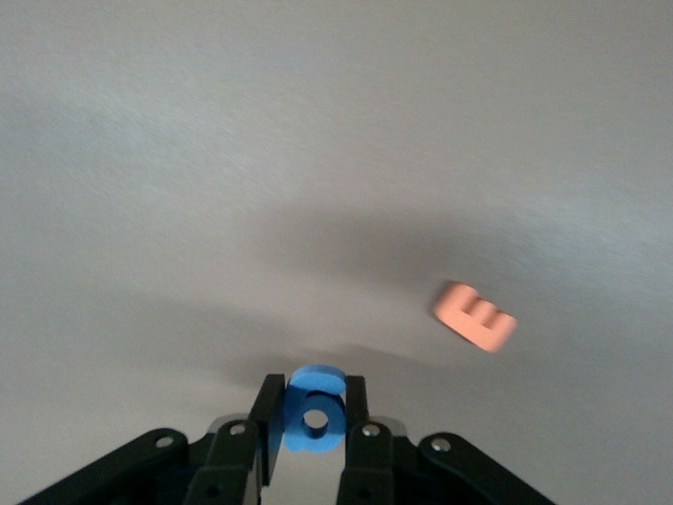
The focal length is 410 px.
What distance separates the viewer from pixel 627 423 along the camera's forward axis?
0.657 feet

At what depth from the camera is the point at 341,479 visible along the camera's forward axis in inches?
3.55

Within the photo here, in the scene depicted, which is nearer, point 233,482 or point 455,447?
point 233,482

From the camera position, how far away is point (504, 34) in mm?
173

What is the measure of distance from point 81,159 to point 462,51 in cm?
17.2

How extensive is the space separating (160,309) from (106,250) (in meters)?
0.036

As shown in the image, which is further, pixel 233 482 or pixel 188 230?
pixel 188 230

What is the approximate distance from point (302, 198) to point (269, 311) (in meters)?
0.054

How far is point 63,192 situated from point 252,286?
3.69 inches

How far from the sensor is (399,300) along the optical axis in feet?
0.622

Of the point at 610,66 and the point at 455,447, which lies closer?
the point at 455,447

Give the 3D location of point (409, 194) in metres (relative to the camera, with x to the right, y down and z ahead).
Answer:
(0.031, -0.028, 0.182)

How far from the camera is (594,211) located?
185mm

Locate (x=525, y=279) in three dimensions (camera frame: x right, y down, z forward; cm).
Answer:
(8.6, 1.0, 18.9)

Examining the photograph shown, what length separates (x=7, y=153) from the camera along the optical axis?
177 millimetres

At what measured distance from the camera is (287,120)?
0.177 metres

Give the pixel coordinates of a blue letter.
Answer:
[314, 409]

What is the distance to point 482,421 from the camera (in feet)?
0.653
